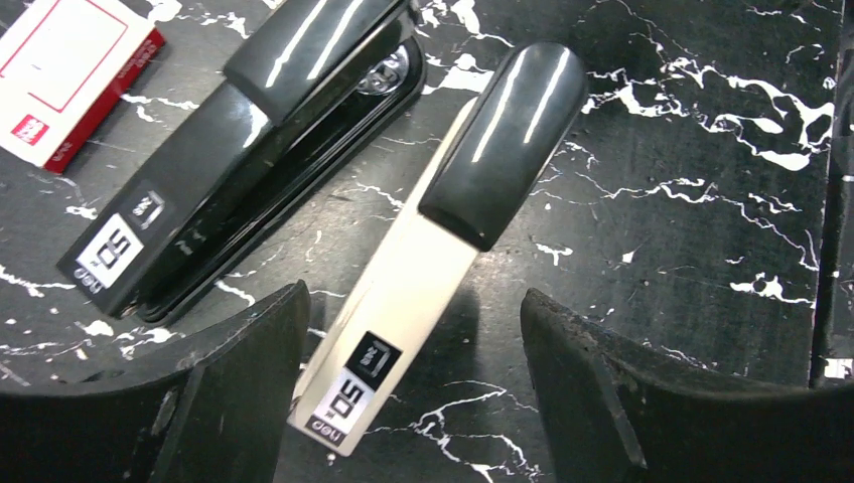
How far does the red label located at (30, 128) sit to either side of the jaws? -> Left by 14.0 cm
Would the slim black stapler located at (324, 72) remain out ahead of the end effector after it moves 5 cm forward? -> Nope
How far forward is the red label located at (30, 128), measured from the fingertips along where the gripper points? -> 5.1 cm
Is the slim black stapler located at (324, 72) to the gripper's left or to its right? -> Left
